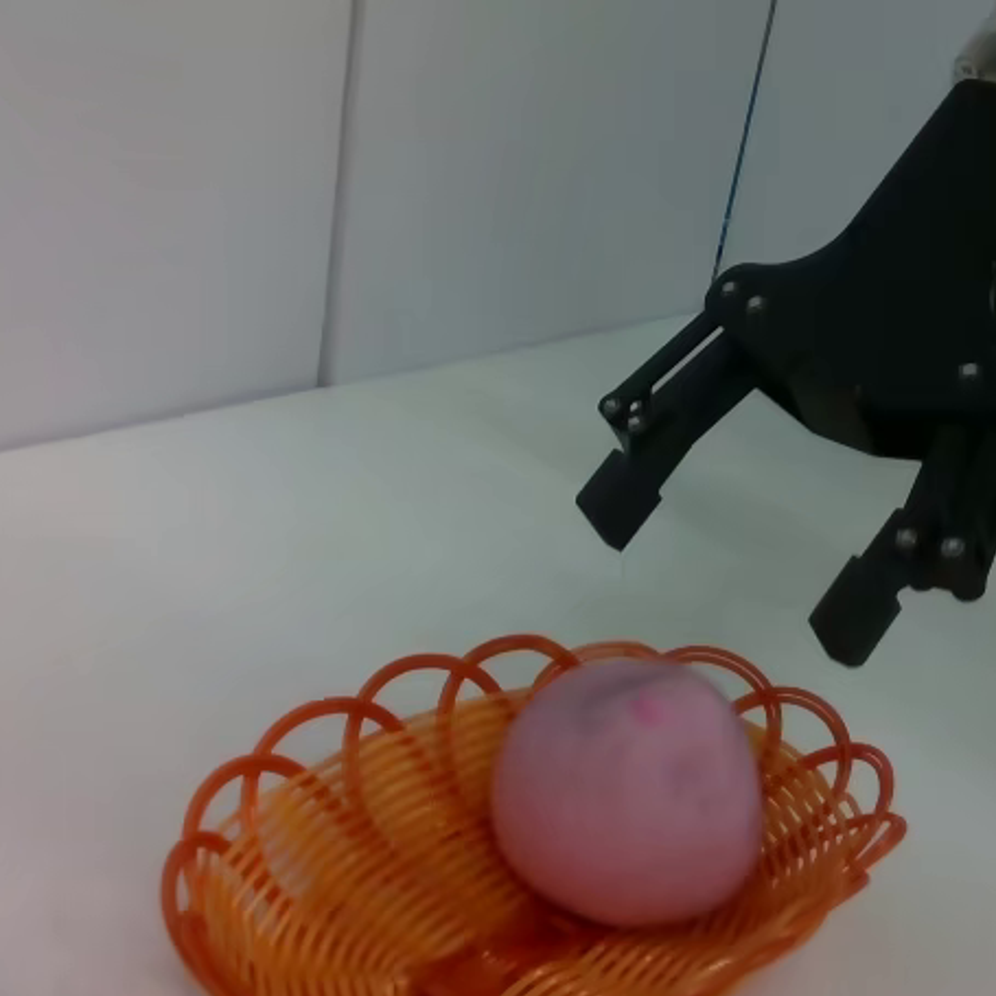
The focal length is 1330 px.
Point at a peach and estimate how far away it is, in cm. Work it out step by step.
Location: (624, 795)
Edge pixels: (492, 811), (761, 773)
Size in the image = √((761 - 492)² + (811 - 773)²) = 272 px
Real size ≈ 6.2 cm
Distance from the camera = focal length · real size / size in the image = 1330 · 6.2 / 272 = 30.3 cm
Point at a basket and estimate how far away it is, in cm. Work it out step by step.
Location: (300, 878)
Edge pixels: (178, 842), (898, 842)
Size in the image = 898 - 178 = 720 px
Real size ≈ 14.9 cm
Distance from the camera = focal length · real size / size in the image = 1330 · 14.9 / 720 = 27.5 cm
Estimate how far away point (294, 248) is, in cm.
57.9
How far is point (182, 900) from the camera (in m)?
0.254
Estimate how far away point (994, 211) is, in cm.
28.6
